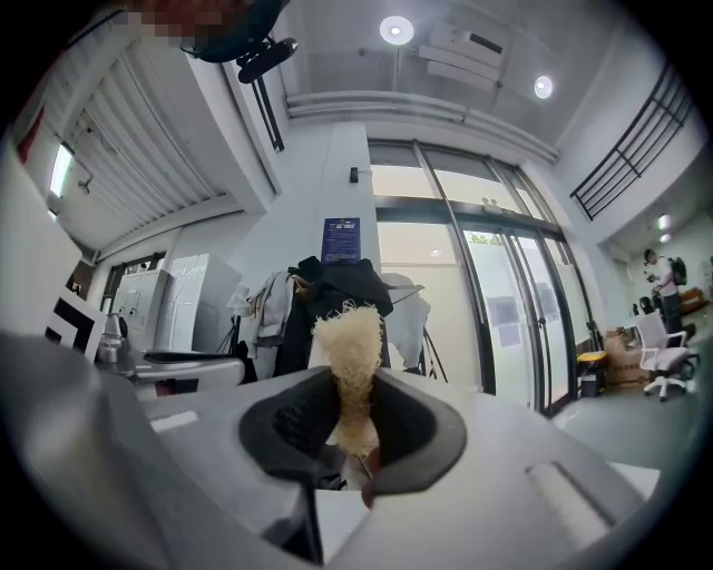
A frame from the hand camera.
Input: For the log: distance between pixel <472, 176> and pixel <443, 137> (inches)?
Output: 42.8 inches.
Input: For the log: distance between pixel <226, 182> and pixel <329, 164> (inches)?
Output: 46.0 inches.
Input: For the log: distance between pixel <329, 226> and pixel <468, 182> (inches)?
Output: 99.9 inches.
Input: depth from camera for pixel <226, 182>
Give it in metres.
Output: 1.085 metres.
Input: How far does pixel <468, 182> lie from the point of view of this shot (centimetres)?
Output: 221.9 centimetres.
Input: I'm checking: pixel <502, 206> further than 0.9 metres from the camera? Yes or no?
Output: Yes.
